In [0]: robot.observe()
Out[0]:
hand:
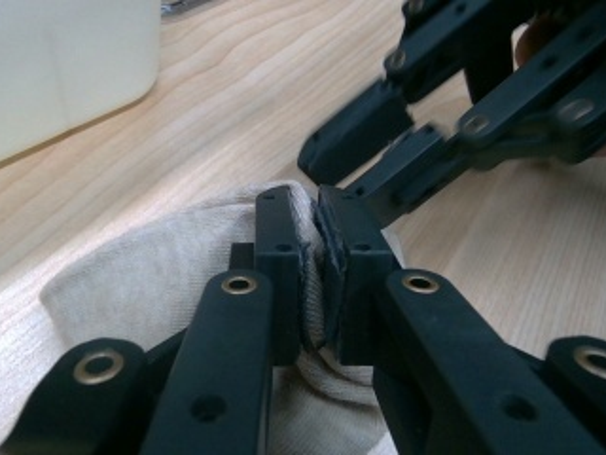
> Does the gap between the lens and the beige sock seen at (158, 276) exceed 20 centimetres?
no
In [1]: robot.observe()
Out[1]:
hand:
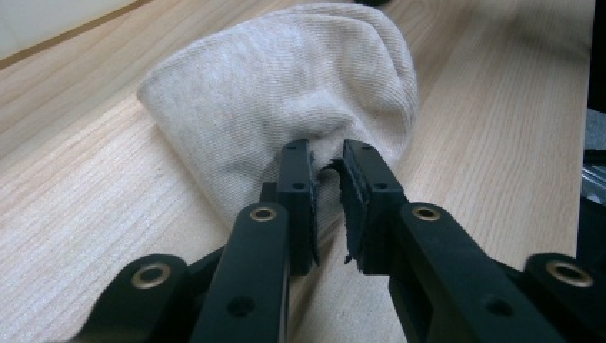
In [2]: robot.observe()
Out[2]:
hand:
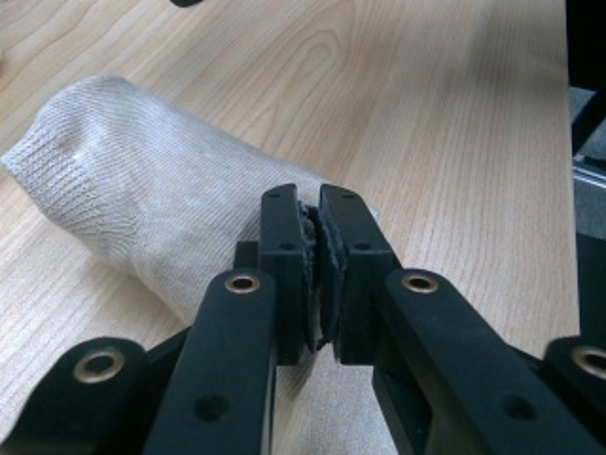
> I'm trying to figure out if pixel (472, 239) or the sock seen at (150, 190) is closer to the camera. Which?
the sock seen at (150, 190)
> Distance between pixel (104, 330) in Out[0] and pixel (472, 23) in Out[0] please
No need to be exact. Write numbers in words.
fourteen centimetres
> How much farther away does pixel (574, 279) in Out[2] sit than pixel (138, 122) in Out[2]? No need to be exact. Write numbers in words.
four centimetres
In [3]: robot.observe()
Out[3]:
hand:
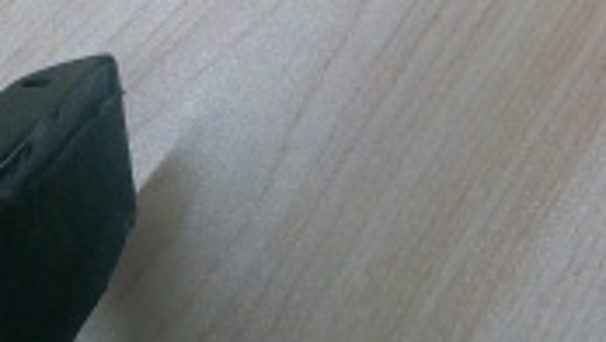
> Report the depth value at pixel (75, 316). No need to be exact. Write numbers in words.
eight centimetres
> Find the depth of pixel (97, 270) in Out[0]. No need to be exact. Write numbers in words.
nine centimetres
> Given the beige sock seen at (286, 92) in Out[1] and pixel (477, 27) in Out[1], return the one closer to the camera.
the beige sock seen at (286, 92) in Out[1]
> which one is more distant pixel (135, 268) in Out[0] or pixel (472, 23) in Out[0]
pixel (472, 23) in Out[0]
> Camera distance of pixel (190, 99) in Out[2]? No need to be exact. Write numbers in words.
seventeen centimetres
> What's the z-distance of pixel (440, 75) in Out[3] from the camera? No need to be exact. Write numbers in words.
eleven centimetres
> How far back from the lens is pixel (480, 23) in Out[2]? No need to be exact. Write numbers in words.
twenty-three centimetres
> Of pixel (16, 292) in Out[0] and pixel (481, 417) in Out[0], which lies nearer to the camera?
pixel (481, 417) in Out[0]
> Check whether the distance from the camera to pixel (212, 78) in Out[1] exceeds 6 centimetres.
yes
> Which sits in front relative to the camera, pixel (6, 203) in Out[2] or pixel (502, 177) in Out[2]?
pixel (6, 203) in Out[2]
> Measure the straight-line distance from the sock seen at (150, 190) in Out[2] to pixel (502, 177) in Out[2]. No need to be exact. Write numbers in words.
thirteen centimetres
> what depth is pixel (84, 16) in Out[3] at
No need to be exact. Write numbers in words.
twelve centimetres
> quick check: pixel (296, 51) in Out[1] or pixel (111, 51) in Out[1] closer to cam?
pixel (296, 51) in Out[1]
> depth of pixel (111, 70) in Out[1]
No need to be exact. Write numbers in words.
thirteen centimetres
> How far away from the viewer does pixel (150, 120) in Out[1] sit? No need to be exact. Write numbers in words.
twelve centimetres
